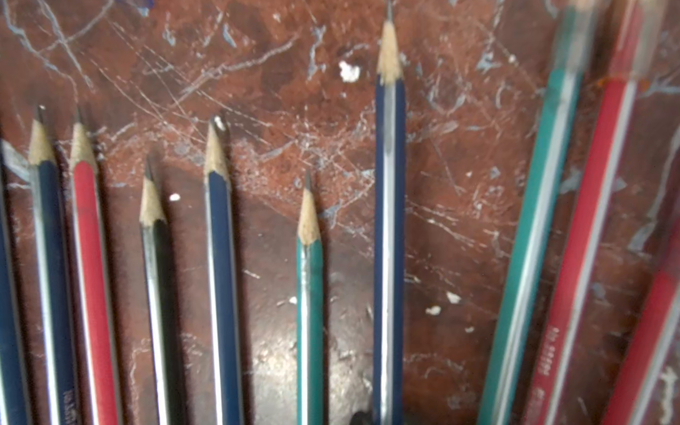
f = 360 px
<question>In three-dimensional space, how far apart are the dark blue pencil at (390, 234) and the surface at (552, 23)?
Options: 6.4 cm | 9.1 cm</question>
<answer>6.4 cm</answer>
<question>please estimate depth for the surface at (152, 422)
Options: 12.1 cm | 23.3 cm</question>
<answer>12.1 cm</answer>
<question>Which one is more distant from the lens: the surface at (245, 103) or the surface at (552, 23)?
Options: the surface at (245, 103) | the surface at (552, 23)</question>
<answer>the surface at (245, 103)</answer>
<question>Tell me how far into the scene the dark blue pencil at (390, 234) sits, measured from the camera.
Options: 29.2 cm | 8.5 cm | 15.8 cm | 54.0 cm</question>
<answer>8.5 cm</answer>
